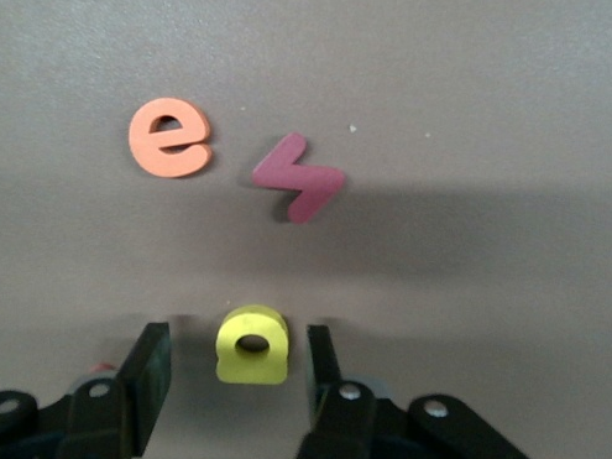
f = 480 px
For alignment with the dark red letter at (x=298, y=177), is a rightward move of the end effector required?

yes

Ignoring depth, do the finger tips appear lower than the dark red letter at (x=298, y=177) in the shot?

yes

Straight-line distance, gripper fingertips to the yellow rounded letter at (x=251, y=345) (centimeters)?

roughly 0.6 cm

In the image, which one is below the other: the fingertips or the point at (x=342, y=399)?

the point at (x=342, y=399)

